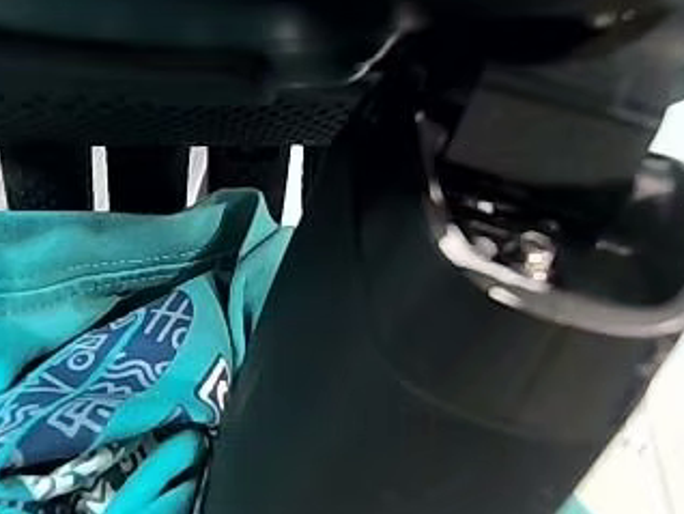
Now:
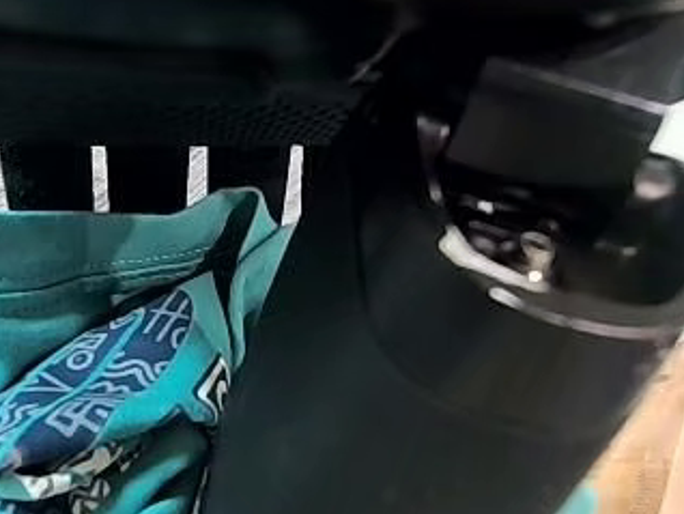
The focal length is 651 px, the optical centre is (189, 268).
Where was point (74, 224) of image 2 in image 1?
moved
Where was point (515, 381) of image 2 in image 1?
on the gripper
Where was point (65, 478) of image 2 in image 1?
moved
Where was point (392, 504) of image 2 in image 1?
on the gripper
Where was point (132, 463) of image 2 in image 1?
moved
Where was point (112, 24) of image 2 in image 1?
on the gripper
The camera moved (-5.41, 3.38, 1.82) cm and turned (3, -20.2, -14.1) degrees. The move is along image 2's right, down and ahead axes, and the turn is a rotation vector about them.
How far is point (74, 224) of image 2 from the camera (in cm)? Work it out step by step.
Same point in image 1: it moved, so can't triangulate
Depth by eye ≈ 9.4 cm
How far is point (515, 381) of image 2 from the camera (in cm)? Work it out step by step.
Same point in image 1: it moves with the camera, so can't triangulate
Depth by eye ≈ 5.3 cm
